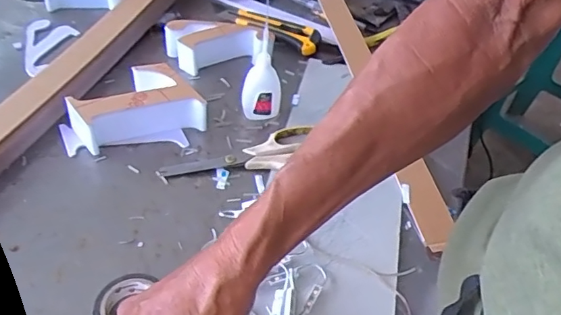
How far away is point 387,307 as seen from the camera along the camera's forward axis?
0.44 m

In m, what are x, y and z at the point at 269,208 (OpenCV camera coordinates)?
(-0.007, 0.032, 0.321)

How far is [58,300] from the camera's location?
0.42 m

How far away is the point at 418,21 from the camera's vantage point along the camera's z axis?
0.33 meters

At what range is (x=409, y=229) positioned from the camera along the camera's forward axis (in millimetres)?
508

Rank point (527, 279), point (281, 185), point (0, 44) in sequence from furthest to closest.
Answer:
point (0, 44), point (281, 185), point (527, 279)

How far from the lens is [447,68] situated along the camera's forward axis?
1.072ft

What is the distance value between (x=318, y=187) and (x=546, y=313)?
14.6 centimetres

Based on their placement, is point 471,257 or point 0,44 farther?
point 0,44

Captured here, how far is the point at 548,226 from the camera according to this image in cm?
24.3

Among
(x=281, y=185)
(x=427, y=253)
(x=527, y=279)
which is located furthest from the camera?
(x=427, y=253)

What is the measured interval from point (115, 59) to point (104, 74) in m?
0.03

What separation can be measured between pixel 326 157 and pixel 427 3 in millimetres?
124

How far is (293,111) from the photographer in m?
0.62

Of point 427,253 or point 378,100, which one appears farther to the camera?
point 427,253

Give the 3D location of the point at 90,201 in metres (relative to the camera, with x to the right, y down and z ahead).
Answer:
(-0.184, 0.043, 0.500)

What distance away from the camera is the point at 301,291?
440 mm

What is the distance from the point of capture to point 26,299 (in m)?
0.42

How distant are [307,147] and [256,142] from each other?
25.0 centimetres

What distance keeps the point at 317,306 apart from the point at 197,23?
0.41 metres

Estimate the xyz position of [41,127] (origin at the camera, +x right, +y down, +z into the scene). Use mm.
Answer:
(-255, -32, 552)

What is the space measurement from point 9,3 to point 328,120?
0.60m
